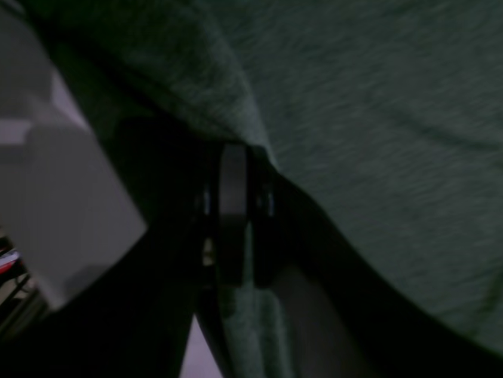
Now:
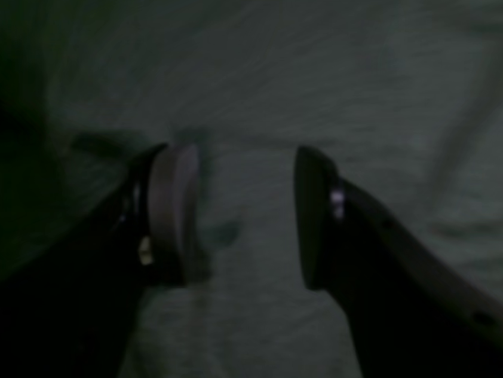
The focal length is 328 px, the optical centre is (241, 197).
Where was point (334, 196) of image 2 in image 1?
on the gripper
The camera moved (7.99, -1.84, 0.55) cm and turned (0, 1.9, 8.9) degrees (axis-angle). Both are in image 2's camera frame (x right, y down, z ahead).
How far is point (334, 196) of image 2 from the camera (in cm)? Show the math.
In image 1: it moves with the camera, so can't triangulate
Depth by eye ≈ 8.4 cm
